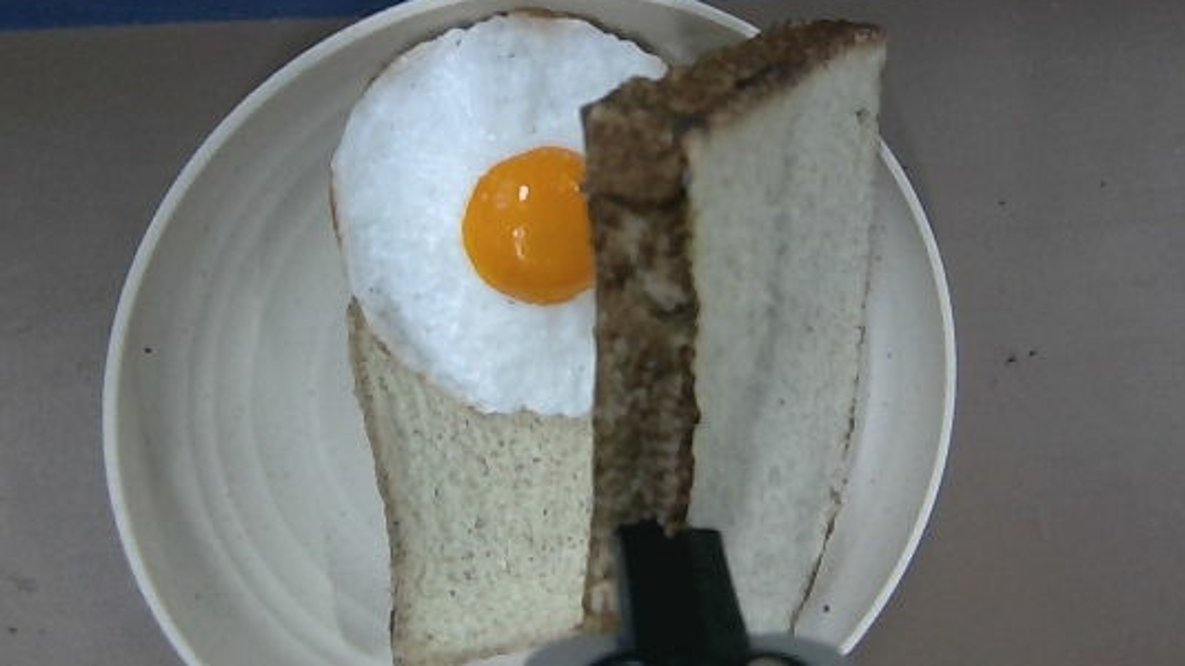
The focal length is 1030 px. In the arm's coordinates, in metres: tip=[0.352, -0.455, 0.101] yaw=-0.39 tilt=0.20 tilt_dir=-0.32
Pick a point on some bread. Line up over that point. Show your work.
Bread: pixel (731, 165)
Going straight down, the gripper lands at: (570, 436)
Error right in the image ≈ 0.008 m
Error up in the image ≈ 0.067 m
Image right, in the arm's axes = (cos(yaw), sin(yaw)) = (cos(-0.39), sin(-0.39)) = (0.925, -0.380)
Image up, in the arm's axes = (-sin(yaw), cos(yaw)) = (0.380, 0.925)
Move = error right × image right + error up × image up = 0.008 × (0.925, -0.380) + 0.067 × (0.380, 0.925) = (0.033, 0.059) m
New position = tip + move = (0.352, -0.455) + (0.033, 0.059) = (0.385, -0.396) m
Length of the move = √(0.033² + 0.059²) = 0.068 m
Lined up before moving (within 0.02 m)? 0.068 ≥ 0.02, so no
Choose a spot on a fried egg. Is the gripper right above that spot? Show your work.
Fried egg: pixel (456, 169)
Going straight down, the gripper lands at: (570, 436)
Error right in the image ≈ -0.027 m
Error up in the image ≈ 0.065 m
Image right, in the arm's axes = (cos(yaw), sin(yaw)) = (cos(-0.39), sin(-0.39)) = (0.925, -0.380)
Image up, in the arm's axes = (-sin(yaw), cos(yaw)) = (0.380, 0.925)
Move = error right × image right + error up × image up = -0.027 × (0.925, -0.380) + 0.065 × (0.380, 0.925) = (0.000, 0.070) m
New position = tip + move = (0.352, -0.455) + (0.000, 0.070) = (0.352, -0.385) m
Length of the move = √(0.000² + 0.070²) = 0.070 m
Lined up (within 0.02 m)? 0.070 ≥ 0.02, so no
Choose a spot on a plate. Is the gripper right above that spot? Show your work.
Plate: pixel (247, 509)
Going straight down, the gripper lands at: (570, 436)
Error right in the image ≈ -0.076 m
Error up in the image ≈ -0.016 m
Image right, in the arm's axes = (cos(yaw), sin(yaw)) = (cos(-0.39), sin(-0.39)) = (0.925, -0.380)
Image up, in the arm's axes = (-sin(yaw), cos(yaw)) = (0.380, 0.925)
Move = error right × image right + error up × image up = -0.076 × (0.925, -0.380) + (-0.016) × (0.380, 0.925) = (-0.076, 0.014) m
New position = tip + move = (0.352, -0.455) + (-0.076, 0.014) = (0.276, -0.441) m
Length of the move = √((-0.076)² + 0.014²) = 0.077 m
Lined up (within 0.02 m)? 0.077 ≥ 0.02, so no
